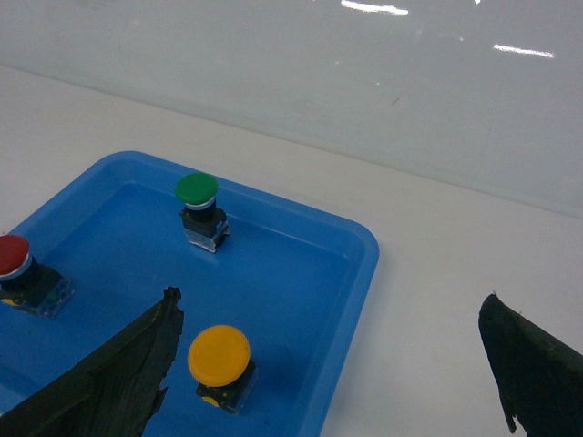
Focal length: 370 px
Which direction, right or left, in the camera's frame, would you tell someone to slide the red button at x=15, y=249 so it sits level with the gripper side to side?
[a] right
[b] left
[a] right
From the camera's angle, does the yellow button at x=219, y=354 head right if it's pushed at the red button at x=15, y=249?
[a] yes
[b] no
[b] no
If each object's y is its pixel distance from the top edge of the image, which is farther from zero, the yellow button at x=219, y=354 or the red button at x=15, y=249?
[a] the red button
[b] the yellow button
[b] the yellow button
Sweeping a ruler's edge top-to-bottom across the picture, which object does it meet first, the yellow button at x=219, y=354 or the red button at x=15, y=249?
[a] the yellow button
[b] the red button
[b] the red button
